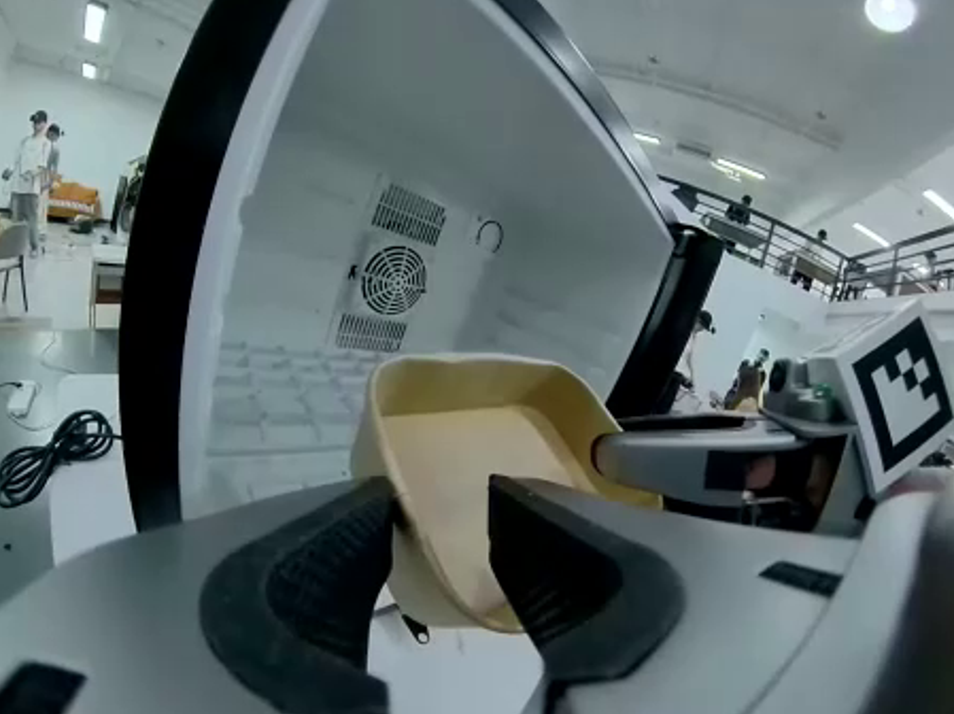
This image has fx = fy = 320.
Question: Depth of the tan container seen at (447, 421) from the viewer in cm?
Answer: 16

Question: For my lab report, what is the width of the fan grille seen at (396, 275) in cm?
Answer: 8

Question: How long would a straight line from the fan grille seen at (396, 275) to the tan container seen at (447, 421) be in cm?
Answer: 22

